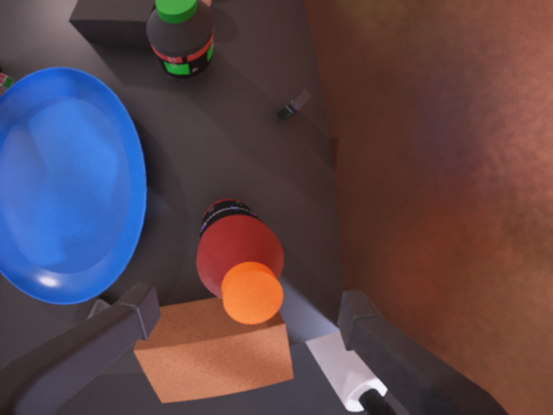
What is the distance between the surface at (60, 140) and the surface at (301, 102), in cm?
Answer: 26.8
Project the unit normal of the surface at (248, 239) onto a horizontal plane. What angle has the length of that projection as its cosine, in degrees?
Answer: 26
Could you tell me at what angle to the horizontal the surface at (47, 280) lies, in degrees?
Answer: 41
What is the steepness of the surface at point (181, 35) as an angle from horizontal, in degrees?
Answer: 56
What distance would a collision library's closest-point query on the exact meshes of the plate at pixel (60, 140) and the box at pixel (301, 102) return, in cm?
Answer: 14.5
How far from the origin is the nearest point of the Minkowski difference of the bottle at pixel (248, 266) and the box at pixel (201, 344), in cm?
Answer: 5.3
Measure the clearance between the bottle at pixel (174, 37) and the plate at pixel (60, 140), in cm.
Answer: 5.3
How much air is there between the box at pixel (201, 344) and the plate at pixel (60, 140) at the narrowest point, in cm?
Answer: 5.5
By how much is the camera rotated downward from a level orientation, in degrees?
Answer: 74
